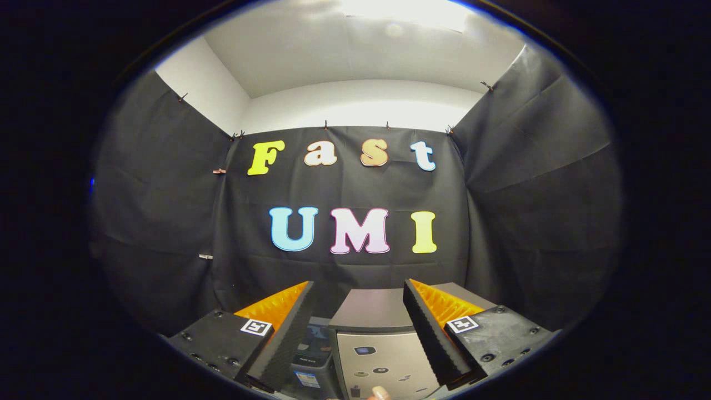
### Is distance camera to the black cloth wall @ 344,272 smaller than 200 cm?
Yes

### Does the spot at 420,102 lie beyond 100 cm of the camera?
Yes

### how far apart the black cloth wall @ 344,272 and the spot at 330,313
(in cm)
31.7 cm

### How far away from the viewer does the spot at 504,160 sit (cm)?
75.4 cm

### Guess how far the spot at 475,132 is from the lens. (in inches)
39.5 in

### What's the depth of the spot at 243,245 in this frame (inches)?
41.1 in

